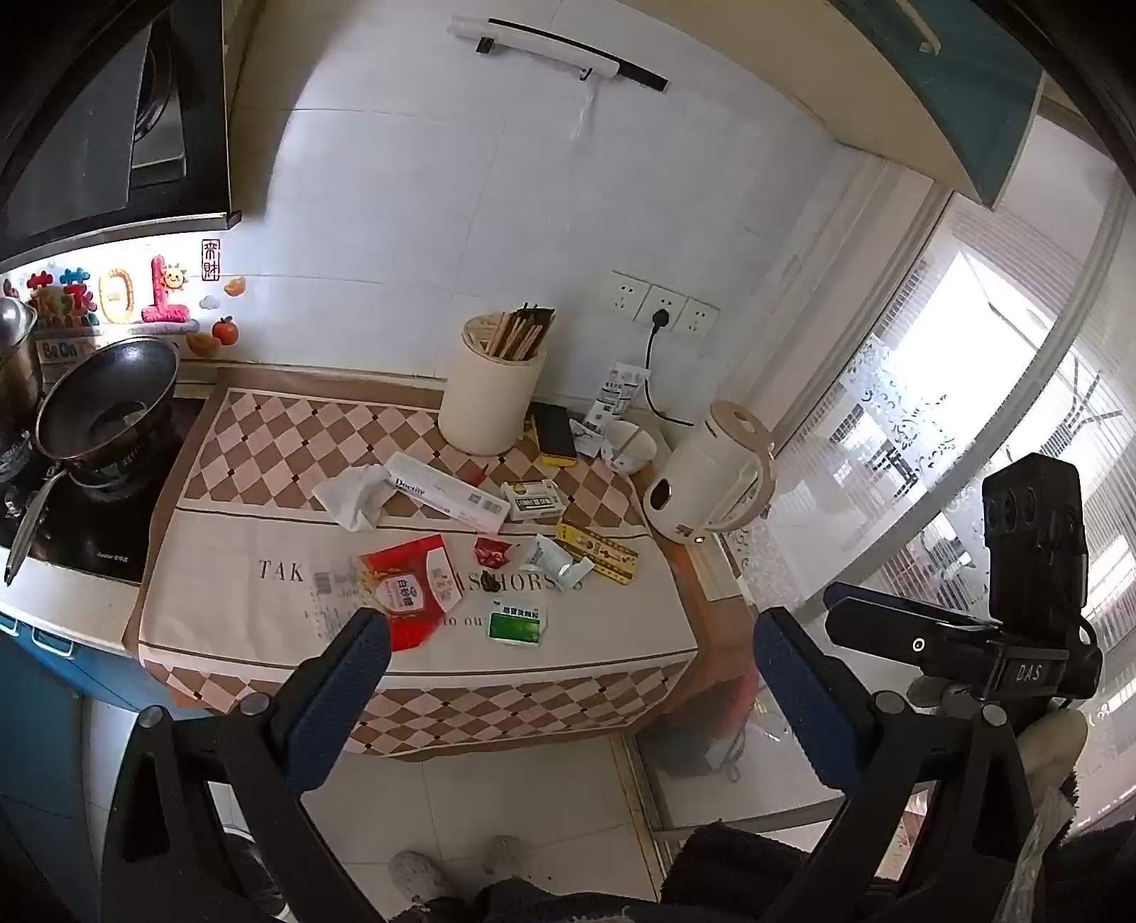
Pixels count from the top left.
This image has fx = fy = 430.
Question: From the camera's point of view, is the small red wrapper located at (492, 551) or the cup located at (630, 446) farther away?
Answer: cup

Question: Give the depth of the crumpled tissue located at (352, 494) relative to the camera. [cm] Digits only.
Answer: 58.3

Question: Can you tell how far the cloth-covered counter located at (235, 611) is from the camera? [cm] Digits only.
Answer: 39.1

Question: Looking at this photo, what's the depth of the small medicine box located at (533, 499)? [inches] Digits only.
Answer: 27.9

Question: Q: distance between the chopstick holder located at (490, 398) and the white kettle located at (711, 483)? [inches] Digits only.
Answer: 14.7

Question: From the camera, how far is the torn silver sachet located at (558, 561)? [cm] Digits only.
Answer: 63.3

